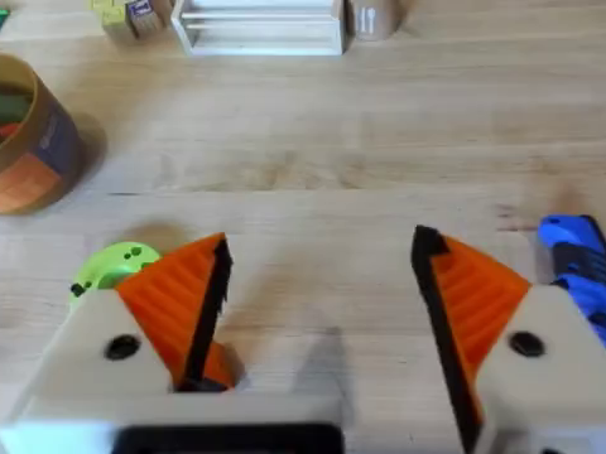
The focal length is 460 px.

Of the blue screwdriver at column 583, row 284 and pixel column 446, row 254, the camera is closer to pixel column 446, row 254.
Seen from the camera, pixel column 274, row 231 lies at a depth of 43.7 centimeters.
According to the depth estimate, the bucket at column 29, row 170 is 42.7 centimeters from the camera.
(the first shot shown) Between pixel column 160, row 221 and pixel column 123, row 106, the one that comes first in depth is pixel column 160, row 221.
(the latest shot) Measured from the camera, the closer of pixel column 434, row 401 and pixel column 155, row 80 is pixel column 434, row 401.
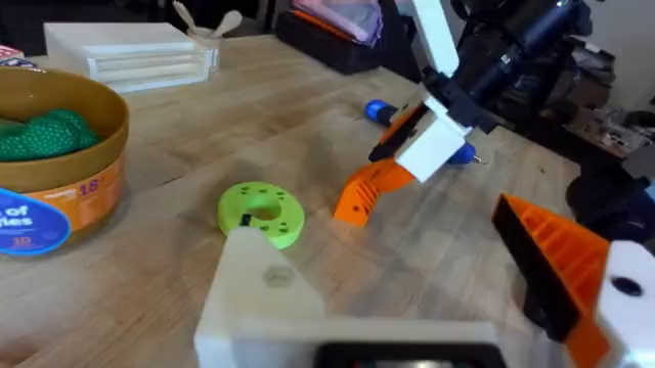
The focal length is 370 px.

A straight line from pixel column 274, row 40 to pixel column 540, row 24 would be 71.5 centimeters long.
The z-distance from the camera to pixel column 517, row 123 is 186.0 centimeters.
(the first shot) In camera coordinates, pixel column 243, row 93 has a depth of 51.8 centimeters.
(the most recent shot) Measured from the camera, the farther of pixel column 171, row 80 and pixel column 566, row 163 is pixel column 566, row 163.
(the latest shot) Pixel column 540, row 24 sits 30.8 centimeters from the camera.
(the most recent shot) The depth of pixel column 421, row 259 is 43.0 centimeters.
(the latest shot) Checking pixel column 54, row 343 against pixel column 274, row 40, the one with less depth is pixel column 54, row 343.
